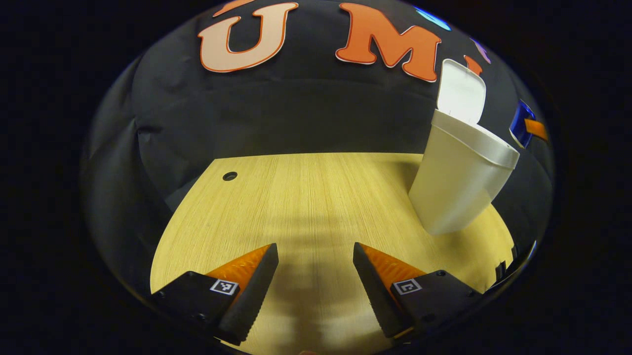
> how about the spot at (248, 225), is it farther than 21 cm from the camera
yes
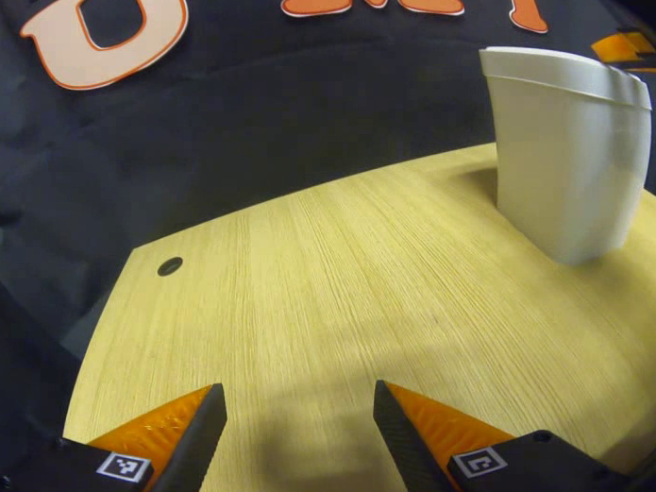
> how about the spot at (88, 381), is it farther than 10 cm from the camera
yes
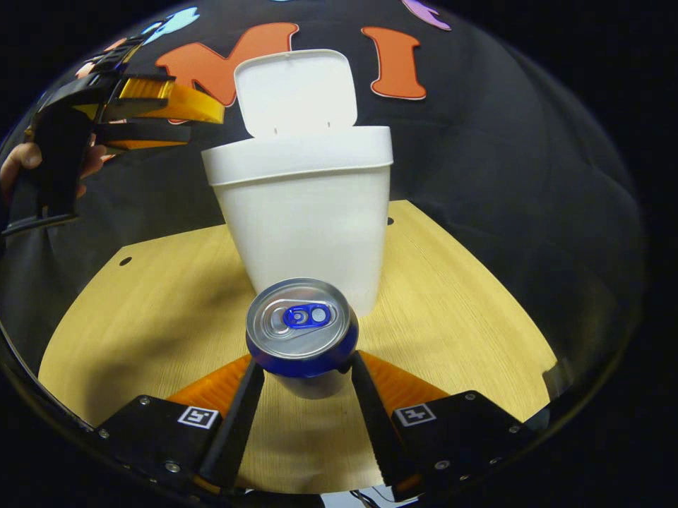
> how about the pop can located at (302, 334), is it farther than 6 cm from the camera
yes
